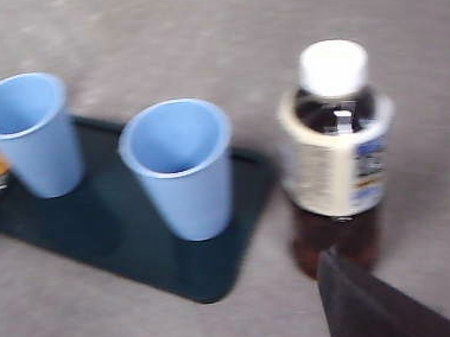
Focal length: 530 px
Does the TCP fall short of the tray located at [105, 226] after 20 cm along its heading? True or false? True
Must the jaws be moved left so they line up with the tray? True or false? True
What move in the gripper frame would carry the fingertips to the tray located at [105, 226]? Left by 4.2 cm, then down by 18.4 cm, then forward by 33.7 cm
